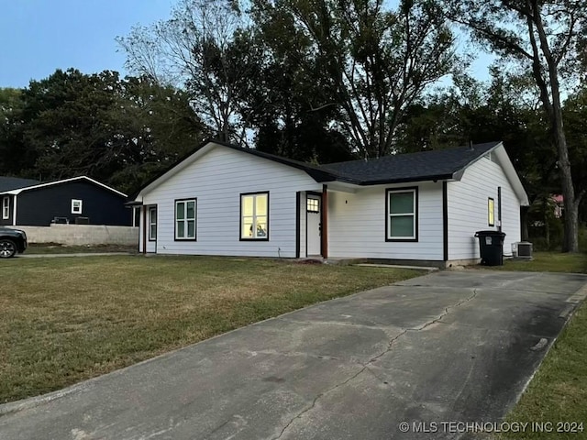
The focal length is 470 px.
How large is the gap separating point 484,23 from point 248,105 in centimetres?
1584

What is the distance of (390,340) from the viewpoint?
5.18 metres

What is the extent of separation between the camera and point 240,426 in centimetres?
316

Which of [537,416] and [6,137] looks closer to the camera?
[537,416]

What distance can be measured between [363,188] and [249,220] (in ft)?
13.4

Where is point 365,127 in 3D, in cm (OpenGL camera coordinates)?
(529, 677, -3438)

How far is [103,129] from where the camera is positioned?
38.3 meters

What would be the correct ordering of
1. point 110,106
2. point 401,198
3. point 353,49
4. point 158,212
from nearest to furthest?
point 401,198, point 158,212, point 353,49, point 110,106

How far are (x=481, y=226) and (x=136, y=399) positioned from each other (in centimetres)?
1436

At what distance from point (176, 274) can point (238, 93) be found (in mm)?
23429

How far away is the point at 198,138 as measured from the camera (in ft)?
106

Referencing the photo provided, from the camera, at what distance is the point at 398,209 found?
14.4 m

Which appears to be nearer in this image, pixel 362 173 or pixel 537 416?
pixel 537 416

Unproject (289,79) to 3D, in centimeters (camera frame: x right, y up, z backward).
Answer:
(-29, 979, -3253)

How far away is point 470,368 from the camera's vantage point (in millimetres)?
4301

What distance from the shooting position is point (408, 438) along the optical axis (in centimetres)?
300

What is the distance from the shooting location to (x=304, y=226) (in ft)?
49.6

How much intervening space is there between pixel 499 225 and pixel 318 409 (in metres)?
15.9

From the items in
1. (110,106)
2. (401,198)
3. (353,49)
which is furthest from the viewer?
(110,106)

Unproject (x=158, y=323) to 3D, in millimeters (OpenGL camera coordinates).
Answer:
(-1748, -1333, -6047)

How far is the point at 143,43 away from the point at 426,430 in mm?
31818

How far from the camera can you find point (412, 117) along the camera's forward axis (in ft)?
109

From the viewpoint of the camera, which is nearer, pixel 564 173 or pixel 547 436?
pixel 547 436
